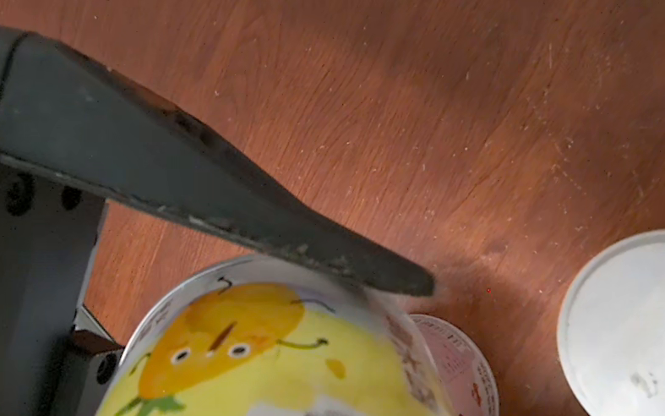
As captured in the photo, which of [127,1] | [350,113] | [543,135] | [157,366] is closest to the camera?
[157,366]

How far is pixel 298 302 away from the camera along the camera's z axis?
9.9 cm

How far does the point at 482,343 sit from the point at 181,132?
22.5 centimetres

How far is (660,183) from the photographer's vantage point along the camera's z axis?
0.825ft

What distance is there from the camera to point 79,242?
5.01 inches

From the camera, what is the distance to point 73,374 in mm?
134

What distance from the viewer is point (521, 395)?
0.276 m

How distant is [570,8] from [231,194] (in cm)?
22.9

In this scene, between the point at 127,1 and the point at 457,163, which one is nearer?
the point at 457,163

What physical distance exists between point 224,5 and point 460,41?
6.39 inches

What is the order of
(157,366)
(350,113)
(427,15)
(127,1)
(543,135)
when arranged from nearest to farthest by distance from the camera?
1. (157,366)
2. (543,135)
3. (427,15)
4. (350,113)
5. (127,1)

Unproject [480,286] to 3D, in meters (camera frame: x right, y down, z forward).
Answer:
(0.069, 0.035, 0.286)

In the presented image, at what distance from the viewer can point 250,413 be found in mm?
70

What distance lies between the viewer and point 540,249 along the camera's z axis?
0.896 ft

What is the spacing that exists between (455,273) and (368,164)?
2.79 inches

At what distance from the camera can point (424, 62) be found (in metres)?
0.301

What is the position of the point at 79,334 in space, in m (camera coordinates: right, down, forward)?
(-0.068, 0.031, 0.145)

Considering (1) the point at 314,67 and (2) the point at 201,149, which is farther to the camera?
(1) the point at 314,67

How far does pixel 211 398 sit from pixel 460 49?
251 millimetres

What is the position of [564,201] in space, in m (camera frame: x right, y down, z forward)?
(0.102, -0.003, 0.269)

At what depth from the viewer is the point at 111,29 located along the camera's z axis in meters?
0.425
